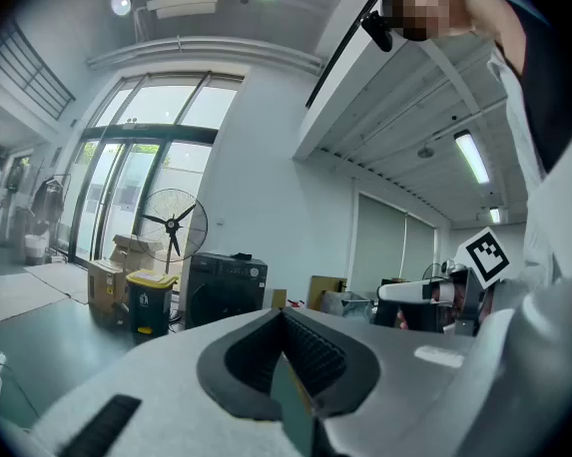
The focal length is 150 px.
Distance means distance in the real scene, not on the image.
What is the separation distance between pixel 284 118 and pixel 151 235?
287.4cm

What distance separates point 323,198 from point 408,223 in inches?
104.75

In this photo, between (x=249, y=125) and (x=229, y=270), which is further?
(x=249, y=125)

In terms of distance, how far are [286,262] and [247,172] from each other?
1.381 m

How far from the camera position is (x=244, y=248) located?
1881mm

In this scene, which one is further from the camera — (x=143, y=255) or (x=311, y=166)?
(x=311, y=166)

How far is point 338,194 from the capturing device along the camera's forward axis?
2.420 m

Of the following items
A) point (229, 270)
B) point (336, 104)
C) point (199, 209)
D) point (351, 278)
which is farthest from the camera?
point (351, 278)

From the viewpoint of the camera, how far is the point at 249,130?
2.104m

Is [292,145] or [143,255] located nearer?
[143,255]

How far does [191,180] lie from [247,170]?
0.968 metres

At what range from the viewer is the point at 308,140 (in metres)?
1.808

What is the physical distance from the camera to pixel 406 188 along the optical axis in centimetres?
278.9

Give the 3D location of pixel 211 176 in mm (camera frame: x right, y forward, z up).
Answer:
(-1011, 1866, 728)

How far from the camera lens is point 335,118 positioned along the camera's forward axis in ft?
4.517

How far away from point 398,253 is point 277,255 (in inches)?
113.28

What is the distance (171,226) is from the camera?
52.25 inches

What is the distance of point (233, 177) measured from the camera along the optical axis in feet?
6.400

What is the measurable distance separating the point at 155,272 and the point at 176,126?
251.8 cm

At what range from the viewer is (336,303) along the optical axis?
172.0 cm

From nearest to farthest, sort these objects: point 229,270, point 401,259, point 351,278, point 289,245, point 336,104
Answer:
point 229,270 < point 336,104 < point 289,245 < point 351,278 < point 401,259

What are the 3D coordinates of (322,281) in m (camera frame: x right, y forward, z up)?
(0.546, 2.099, -0.777)

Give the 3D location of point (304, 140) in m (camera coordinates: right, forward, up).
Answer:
(0.255, 1.816, 1.151)
